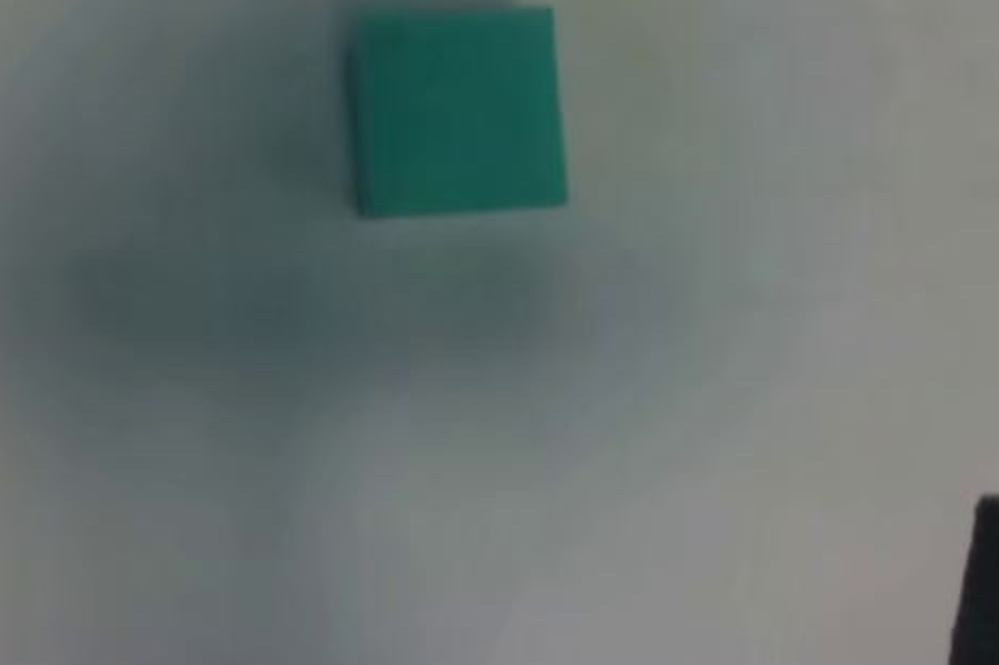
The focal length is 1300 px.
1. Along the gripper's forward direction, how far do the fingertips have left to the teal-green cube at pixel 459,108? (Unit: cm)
14.0 cm.
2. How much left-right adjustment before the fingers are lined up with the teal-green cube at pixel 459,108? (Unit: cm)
0.5 cm to the right.
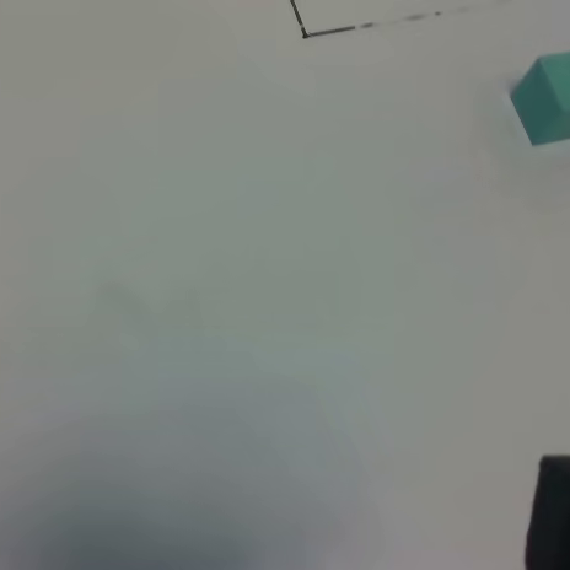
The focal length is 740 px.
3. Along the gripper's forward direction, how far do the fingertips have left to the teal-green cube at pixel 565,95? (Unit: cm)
34.8 cm.
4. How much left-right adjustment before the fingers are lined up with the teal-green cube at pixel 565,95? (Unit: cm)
18.7 cm to the right.
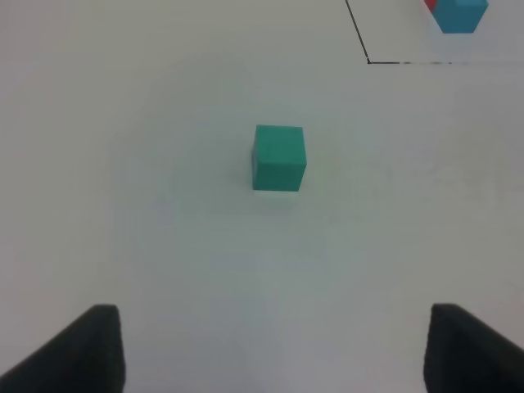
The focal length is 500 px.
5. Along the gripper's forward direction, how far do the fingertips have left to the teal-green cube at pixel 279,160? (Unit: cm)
27.4 cm.
